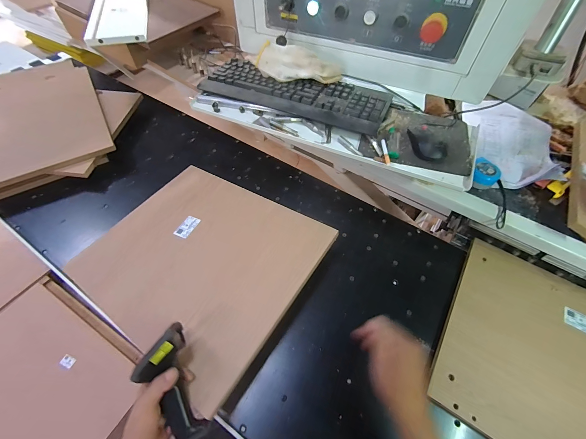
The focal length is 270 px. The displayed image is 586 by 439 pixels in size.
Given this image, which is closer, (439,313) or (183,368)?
(183,368)

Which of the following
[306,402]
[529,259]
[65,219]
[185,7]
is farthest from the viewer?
[185,7]

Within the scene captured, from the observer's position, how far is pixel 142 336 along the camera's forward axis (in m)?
0.506

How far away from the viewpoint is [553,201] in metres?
0.570

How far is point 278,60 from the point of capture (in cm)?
62.8

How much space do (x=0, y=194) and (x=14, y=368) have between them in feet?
4.599

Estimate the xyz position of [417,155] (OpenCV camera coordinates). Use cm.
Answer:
(25.2, -13.0, 53.8)

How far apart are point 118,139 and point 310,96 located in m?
0.657

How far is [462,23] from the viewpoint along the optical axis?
511 mm

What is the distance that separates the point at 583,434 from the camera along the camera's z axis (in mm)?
476

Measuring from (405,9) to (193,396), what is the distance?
0.800 meters

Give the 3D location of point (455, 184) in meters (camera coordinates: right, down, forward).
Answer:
(0.303, -0.065, 0.499)

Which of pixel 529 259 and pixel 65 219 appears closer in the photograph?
pixel 529 259

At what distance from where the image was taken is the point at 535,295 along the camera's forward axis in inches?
23.86

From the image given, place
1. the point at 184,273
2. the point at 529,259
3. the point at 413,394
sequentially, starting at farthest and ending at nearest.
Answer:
1. the point at 529,259
2. the point at 184,273
3. the point at 413,394

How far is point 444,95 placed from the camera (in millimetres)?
612

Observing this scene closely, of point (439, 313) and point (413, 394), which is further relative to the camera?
point (439, 313)

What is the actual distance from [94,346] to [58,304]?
13.66 inches

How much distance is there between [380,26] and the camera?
0.567 metres

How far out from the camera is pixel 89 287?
57.6 cm

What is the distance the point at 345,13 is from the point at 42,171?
90.3 centimetres

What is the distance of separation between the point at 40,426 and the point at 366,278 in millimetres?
2198

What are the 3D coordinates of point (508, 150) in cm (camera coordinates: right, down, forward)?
(52.7, -16.8, 65.2)
